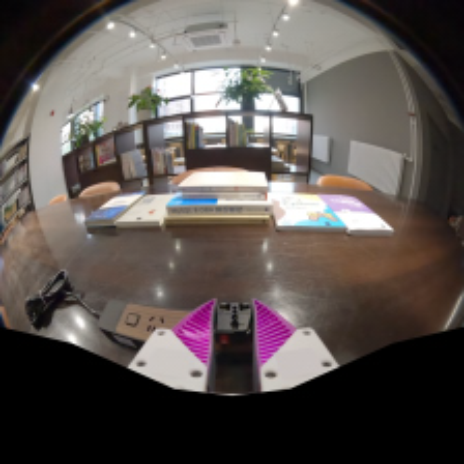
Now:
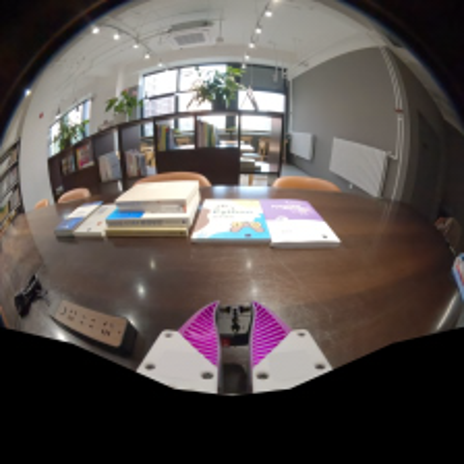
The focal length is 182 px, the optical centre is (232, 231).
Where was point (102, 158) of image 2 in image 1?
[125, 155]
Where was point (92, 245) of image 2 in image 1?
[148, 235]
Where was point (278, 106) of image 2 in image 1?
[293, 109]
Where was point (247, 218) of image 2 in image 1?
[317, 209]
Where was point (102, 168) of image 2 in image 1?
[125, 166]
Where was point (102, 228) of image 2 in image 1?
[159, 216]
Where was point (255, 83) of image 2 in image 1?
[270, 86]
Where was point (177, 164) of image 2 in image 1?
[208, 163]
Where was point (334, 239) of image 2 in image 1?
[388, 228]
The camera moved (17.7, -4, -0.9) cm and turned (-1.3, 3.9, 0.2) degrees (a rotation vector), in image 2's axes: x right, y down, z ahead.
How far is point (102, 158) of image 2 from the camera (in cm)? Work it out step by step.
Same point in image 1: (125, 155)
Lens distortion: too large to triangulate
Estimated depth ≈ 149.6 cm
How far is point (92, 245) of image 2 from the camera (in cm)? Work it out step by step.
Same point in image 1: (148, 235)
Lens distortion: too large to triangulate
Estimated depth ≈ 41.4 cm
